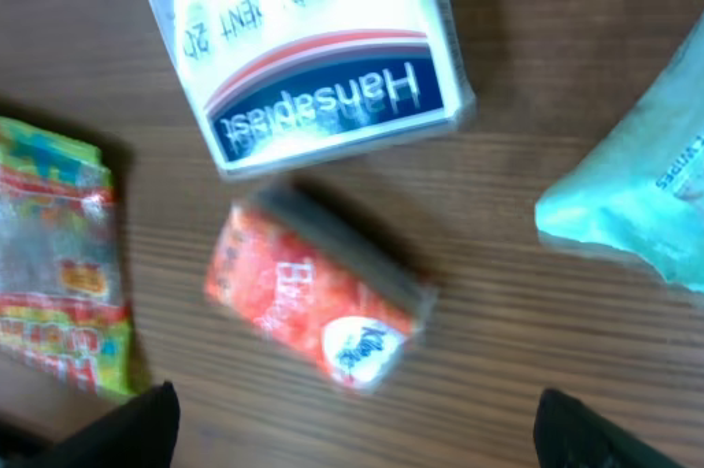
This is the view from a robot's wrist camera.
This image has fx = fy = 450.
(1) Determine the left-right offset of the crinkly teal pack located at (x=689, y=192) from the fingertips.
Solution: right 6.9 centimetres
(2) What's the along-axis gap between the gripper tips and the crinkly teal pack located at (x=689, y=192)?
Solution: 1.6 centimetres
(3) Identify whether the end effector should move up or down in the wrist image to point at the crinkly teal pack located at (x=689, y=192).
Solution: up
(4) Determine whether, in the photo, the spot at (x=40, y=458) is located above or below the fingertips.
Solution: below
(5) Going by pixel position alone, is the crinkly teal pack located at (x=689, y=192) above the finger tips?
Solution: yes
